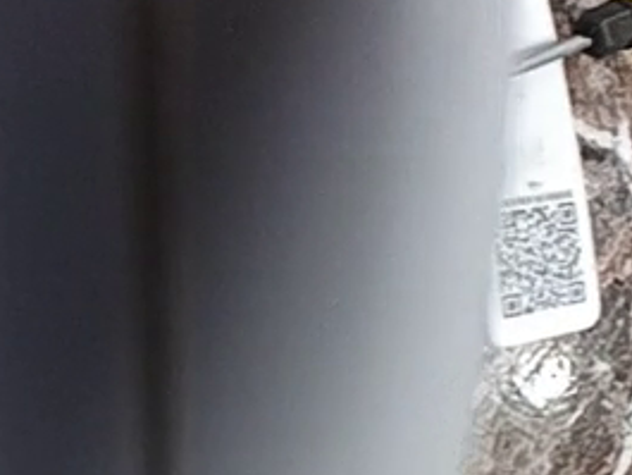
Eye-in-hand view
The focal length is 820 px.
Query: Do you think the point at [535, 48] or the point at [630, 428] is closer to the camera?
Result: The point at [535, 48].
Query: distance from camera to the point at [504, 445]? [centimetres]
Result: 21.8 centimetres.
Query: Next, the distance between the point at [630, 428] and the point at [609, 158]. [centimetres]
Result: 7.8 centimetres.
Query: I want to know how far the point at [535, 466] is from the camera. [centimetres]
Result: 22.1 centimetres.
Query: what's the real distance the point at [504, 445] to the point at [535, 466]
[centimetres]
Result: 1.3 centimetres.
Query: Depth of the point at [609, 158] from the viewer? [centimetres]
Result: 23.1 centimetres.
